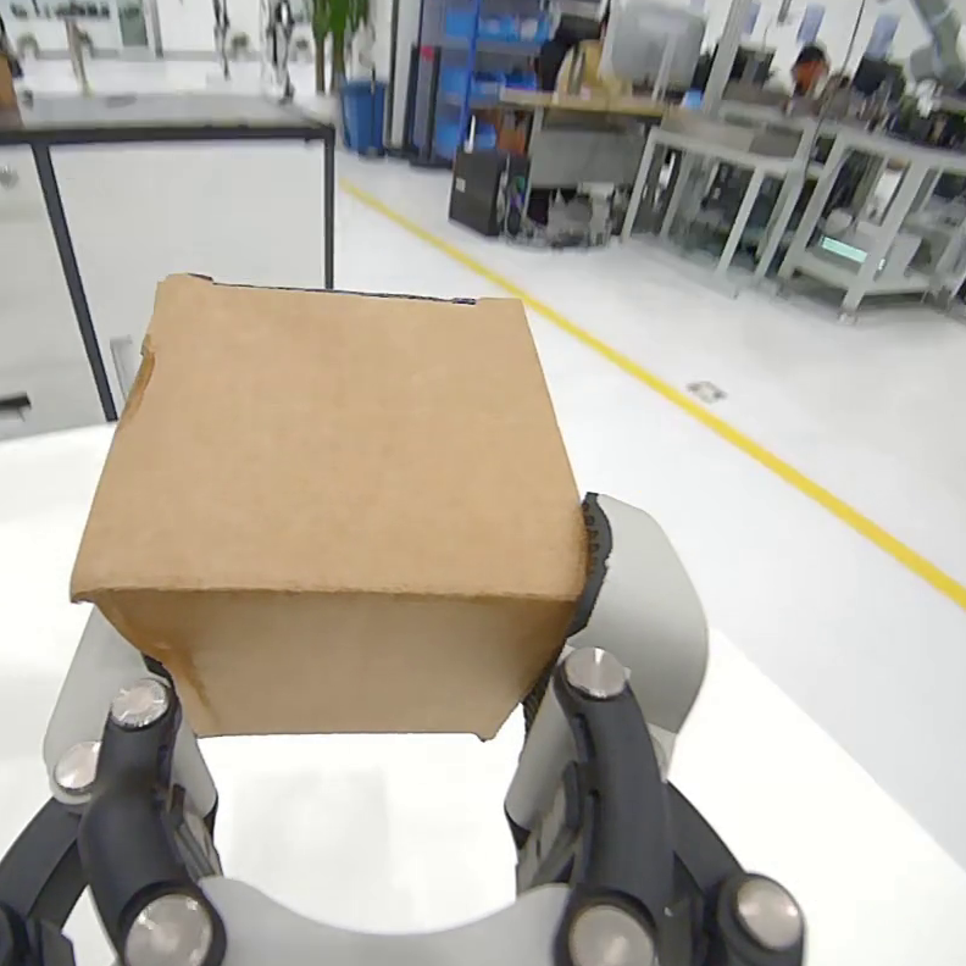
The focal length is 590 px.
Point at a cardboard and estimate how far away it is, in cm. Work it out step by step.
Location: (337, 526)
Endpoints: (94, 498), (583, 534)
Span in pixels = sqrt((583 - 94)**2 + (534 - 498)**2) = 490 px
Actual span ~ 8.0 cm
Depth = focal length * actual span / span in pixels = 590 * 8.0 / 490 = 9.6 cm
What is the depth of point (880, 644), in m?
1.327
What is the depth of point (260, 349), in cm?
11.7
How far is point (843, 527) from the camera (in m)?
1.657
